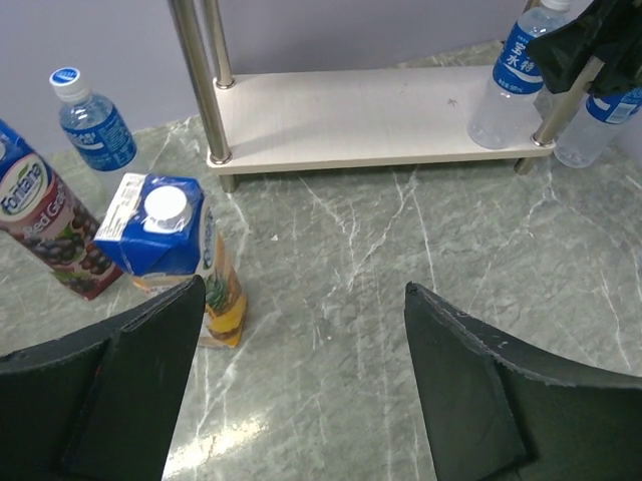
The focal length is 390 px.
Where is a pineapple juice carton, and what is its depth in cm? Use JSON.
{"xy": [156, 230], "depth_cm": 28.1}
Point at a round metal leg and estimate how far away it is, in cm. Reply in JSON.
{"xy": [228, 180], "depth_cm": 57.2}
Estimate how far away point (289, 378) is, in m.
0.449
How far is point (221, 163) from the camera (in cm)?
53.1
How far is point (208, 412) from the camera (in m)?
0.428
